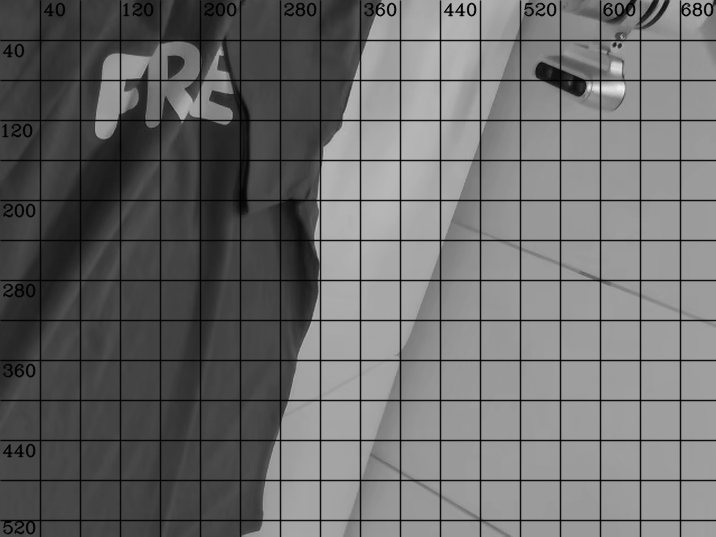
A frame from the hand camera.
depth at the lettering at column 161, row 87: 37.8 centimetres
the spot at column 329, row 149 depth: 60.2 centimetres
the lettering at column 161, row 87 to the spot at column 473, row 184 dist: 72.1 centimetres
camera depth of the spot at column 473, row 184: 103.7 centimetres
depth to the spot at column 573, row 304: 98.1 centimetres
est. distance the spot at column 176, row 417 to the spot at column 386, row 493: 65.1 centimetres
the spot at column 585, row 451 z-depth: 97.7 centimetres
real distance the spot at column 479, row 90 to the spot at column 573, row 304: 33.8 centimetres
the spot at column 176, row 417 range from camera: 54.4 centimetres
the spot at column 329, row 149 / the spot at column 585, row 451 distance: 63.5 centimetres
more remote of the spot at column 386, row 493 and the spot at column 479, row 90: the spot at column 386, row 493
